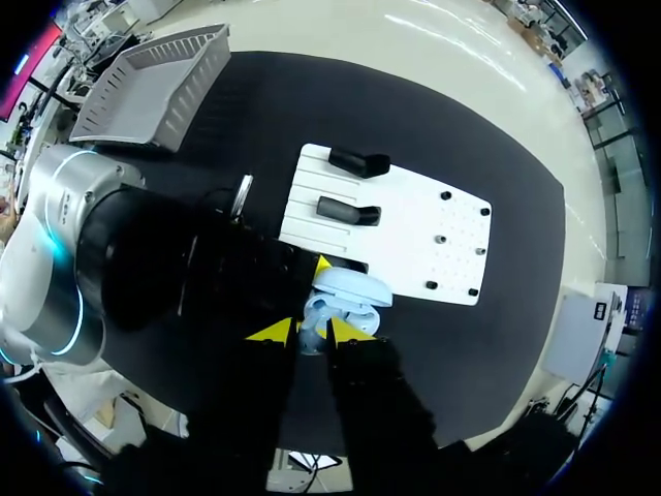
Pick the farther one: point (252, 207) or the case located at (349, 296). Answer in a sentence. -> Between point (252, 207) and the case located at (349, 296), the object deeper in the scene is point (252, 207).
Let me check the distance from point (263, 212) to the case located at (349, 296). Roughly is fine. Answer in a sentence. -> The real-world distance between point (263, 212) and the case located at (349, 296) is approximately 17 cm.
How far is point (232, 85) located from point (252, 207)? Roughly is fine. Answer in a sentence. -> Measured in 3D, the distance from point (232, 85) to point (252, 207) is 22 cm.
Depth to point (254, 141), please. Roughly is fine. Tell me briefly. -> Measured from the camera, point (254, 141) is 26 cm away.
